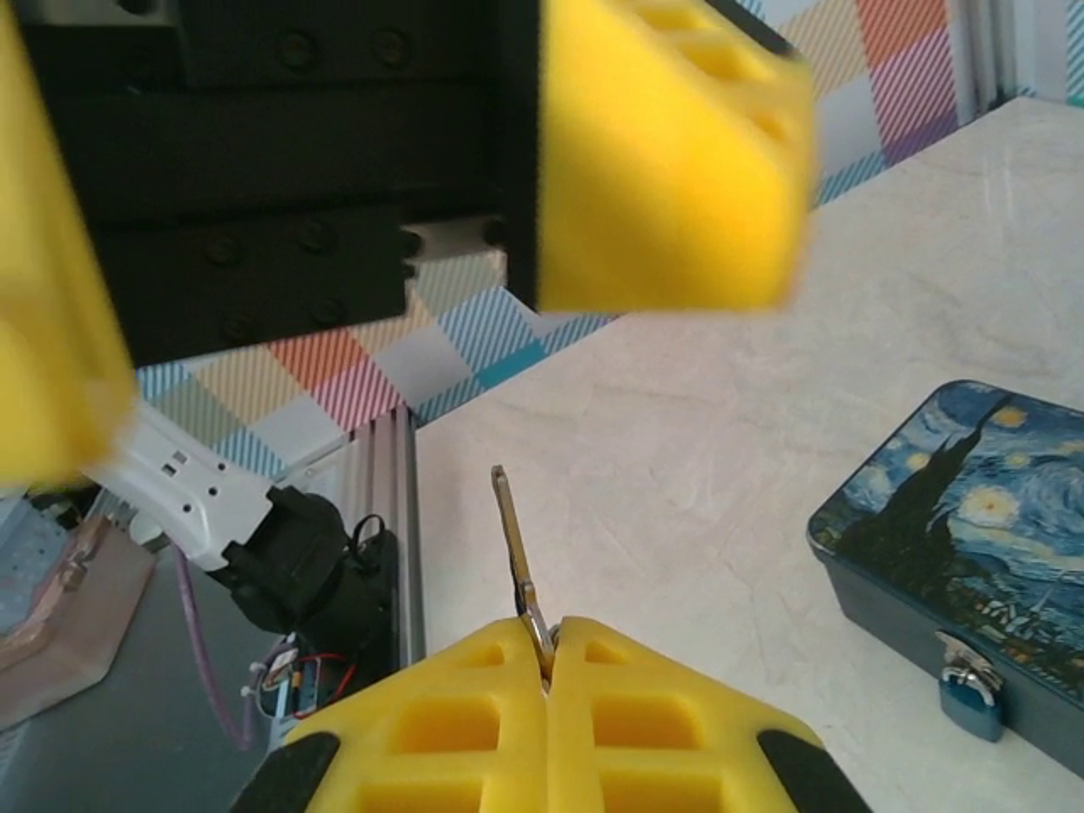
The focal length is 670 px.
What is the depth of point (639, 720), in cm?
7.2
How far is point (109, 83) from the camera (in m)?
0.100
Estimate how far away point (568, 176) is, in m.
0.107
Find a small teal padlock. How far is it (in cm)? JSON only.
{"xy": [971, 691], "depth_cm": 28.9}
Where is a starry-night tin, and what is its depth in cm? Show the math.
Position in the image: (966, 492)
Edge pixels: (944, 385), (944, 712)
Size in pixels = 712 − 385 = 327 px
Real size ≈ 16.3 cm
Distance from the camera = focal length × real size / size in pixels = 670 × 16.3 / 327 = 33.4 cm
